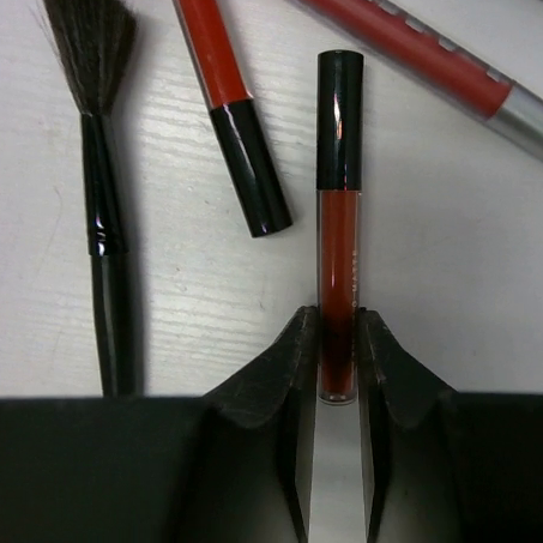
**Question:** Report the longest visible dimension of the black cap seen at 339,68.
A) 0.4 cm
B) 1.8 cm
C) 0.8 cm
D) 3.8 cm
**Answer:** D) 3.8 cm

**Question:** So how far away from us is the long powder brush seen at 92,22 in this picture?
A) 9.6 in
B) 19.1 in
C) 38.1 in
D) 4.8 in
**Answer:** D) 4.8 in

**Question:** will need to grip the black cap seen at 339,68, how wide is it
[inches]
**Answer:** 0.5 in.

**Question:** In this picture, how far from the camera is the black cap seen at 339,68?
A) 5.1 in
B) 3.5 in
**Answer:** A) 5.1 in

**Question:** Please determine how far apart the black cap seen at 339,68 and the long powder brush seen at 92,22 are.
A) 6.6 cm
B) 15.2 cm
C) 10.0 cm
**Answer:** A) 6.6 cm

